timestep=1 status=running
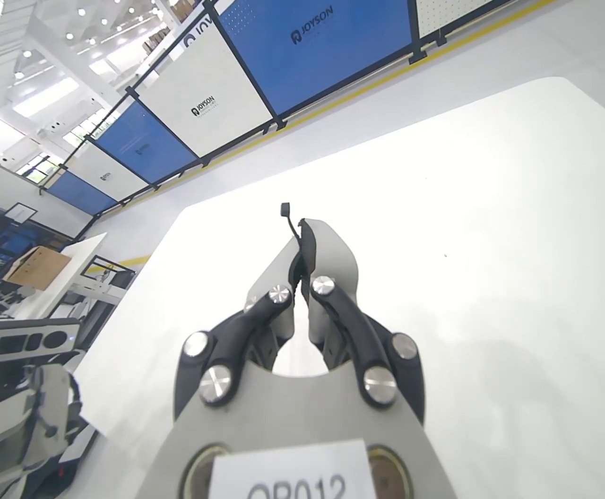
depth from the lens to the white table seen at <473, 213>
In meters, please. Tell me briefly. That's 0.260 m.
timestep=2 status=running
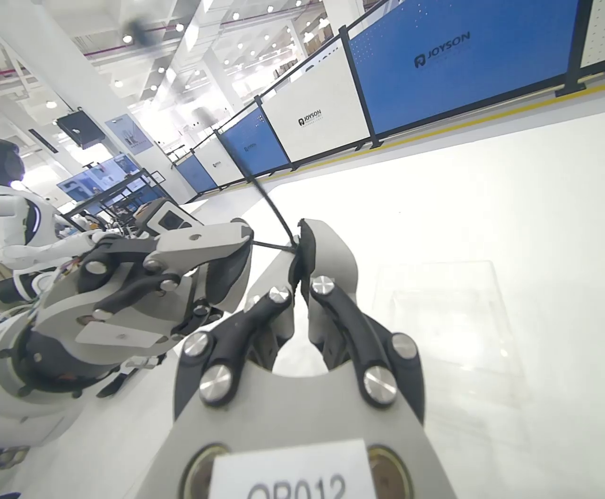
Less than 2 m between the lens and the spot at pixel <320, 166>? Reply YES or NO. NO.
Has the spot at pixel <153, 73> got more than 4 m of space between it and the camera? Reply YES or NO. YES.
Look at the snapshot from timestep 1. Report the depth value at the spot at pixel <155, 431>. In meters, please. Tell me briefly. I'd say 0.309 m.
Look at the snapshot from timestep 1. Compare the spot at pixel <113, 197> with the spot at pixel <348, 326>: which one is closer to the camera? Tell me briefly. The closer one is the spot at pixel <348, 326>.
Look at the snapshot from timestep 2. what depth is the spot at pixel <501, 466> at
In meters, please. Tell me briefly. Close to 0.124 m.
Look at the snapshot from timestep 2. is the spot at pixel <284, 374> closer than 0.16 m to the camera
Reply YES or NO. NO.
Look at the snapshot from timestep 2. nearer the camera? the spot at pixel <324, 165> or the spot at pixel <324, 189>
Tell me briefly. The closer one is the spot at pixel <324, 189>.
